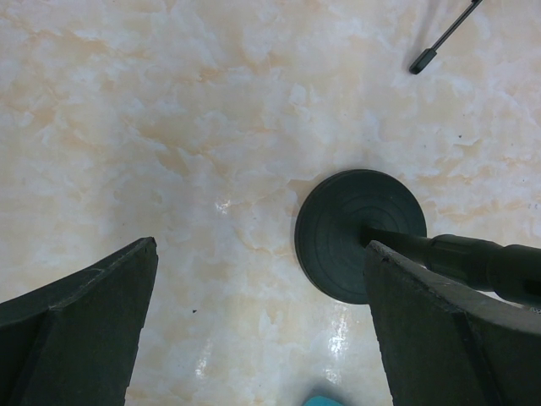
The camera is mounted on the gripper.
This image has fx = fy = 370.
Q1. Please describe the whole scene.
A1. The camera looks down at a glossy, cream and peach marble-patterned surface, with two dark gripper jaws at the lower left and right. A dark pole with a round, flat base is on the right, and the end of a thin black rod shows at the top right. A small part of a blue-green object peeks in at the bottom edge.

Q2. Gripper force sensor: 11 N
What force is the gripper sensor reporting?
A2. The gripper force sensor reports 11 N.

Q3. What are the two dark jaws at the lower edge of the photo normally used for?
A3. Gripping and picking up objects

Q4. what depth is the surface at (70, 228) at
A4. around 26.5 centimeters

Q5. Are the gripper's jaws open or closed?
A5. The gripper's jaws are open, with a wide gap between them.

